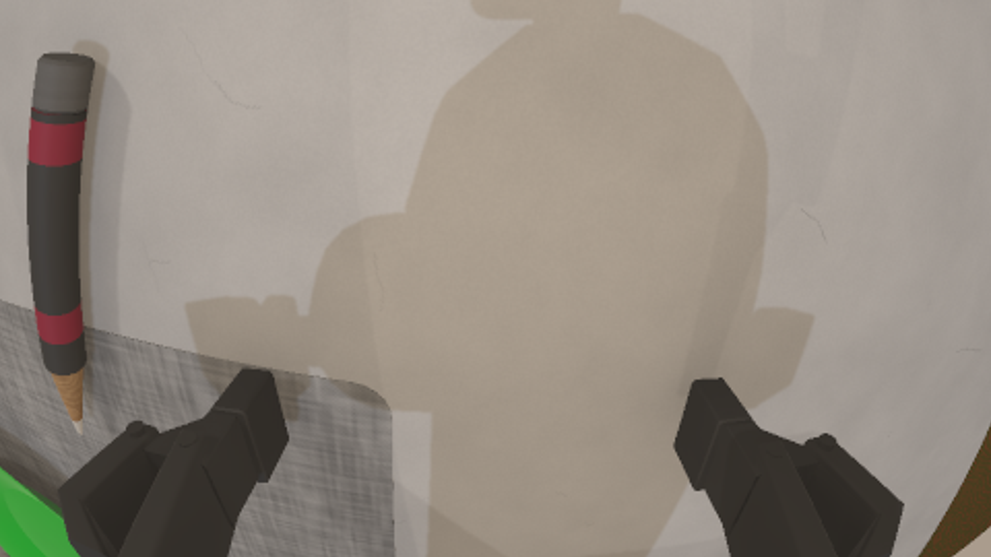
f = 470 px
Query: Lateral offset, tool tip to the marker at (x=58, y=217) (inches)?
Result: Left by 4.2 in
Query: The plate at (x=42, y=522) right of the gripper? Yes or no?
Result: No
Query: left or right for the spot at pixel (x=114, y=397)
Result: Left
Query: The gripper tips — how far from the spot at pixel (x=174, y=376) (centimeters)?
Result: 9.2 cm
